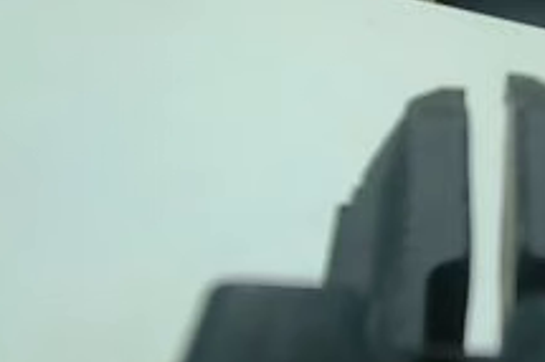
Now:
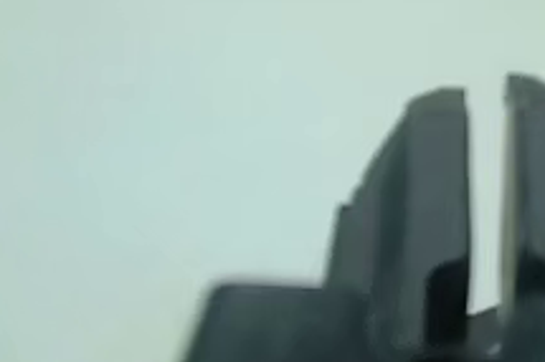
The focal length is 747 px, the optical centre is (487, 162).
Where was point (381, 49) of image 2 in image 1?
[369, 97]
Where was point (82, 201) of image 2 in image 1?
[66, 271]
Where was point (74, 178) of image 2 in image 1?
[59, 247]
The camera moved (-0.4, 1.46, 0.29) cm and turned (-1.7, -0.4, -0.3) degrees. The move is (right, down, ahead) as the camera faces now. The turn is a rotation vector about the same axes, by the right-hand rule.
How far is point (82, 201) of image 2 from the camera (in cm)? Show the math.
In image 1: (66, 271)
Lens distortion: small
Without the rotation = (66, 271) rotated by (1.7, 0.4, 0.3) degrees = (74, 246)
Parallax in y = 246 - 201 = 45 px
Pixels from centre = 246 - 162 = 84 px
Depth = (focal length · move down - pixels from centre · move ahead) / parallax = (747 · 1.46 - 84 · 0.29) / 45 = (1090.62 - 24.36) / 45 = 1066.26 / 45 = 23.7 cm
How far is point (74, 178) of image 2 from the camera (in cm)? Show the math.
In image 1: (59, 247)
Lens distortion: small
Without the rotation = (59, 247) rotated by (1.7, 0.4, 0.3) degrees = (67, 222)
Parallax in y = 222 - 178 = 44 px
Pixels from centre = 222 - 162 = 60 px
Depth = (focal length · move down - pixels from centre · move ahead) / parallax = (747 · 1.46 - 60 · 0.29) / 44 = (1090.62 - 17.4) / 44 = 1073.22 / 44 = 24.4 cm
